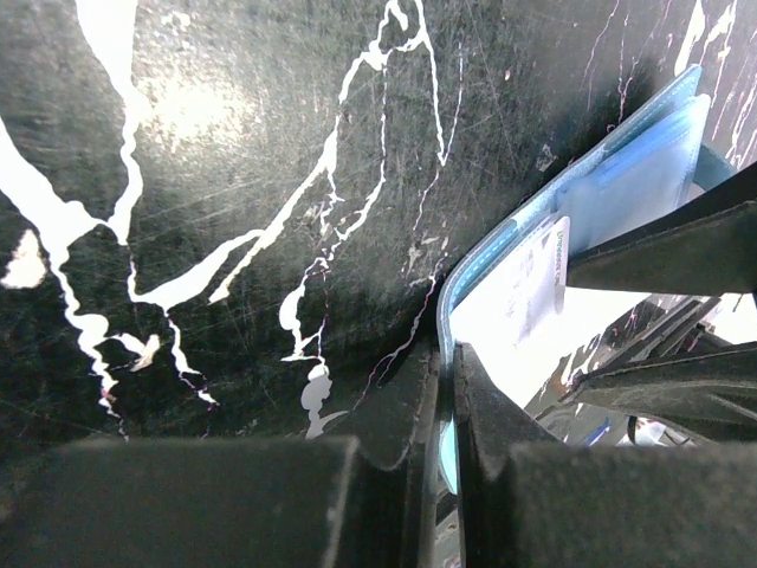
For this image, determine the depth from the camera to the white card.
Around 167mm.

